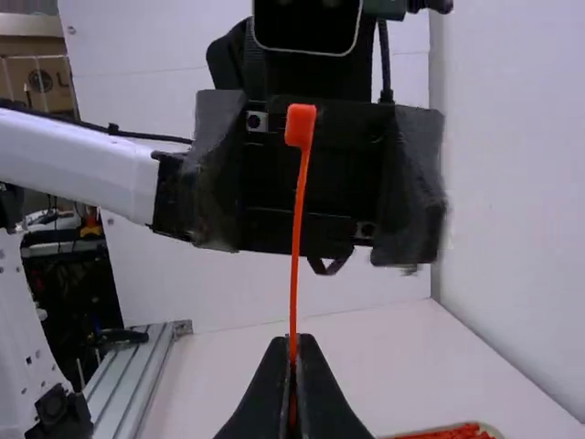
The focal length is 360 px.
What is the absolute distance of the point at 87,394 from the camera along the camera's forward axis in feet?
2.04

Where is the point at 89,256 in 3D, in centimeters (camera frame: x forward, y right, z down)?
(160.1, -92.0, 14.7)

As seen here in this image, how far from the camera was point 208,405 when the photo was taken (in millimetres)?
623

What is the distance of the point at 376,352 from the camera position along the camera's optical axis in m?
0.73

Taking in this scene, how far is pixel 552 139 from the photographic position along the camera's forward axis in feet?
1.81

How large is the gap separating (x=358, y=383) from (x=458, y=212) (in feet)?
1.46

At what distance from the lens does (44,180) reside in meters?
0.26

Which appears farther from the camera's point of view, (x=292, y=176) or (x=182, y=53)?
(x=182, y=53)

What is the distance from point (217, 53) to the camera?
0.23 metres

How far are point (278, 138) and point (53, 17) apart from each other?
10.030 ft

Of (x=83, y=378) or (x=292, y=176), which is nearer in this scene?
(x=292, y=176)

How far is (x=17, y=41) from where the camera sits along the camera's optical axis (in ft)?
7.75

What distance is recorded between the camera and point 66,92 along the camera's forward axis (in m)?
2.46

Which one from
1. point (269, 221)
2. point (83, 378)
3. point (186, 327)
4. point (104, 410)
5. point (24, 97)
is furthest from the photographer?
point (24, 97)

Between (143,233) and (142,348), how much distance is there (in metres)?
0.25

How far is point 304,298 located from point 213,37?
624 millimetres

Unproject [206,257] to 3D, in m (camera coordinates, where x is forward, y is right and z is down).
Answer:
(0.838, -0.204, 0.079)
